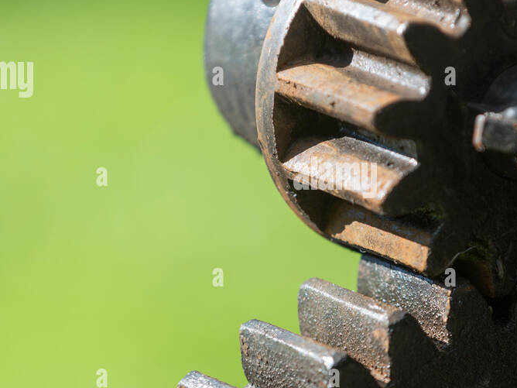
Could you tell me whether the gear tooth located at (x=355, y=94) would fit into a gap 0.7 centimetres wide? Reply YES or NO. NO
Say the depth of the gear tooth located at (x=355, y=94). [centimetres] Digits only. 58.1
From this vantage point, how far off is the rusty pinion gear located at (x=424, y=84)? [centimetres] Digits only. 57.6
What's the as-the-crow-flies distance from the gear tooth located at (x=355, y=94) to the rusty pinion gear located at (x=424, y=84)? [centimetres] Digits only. 2.0
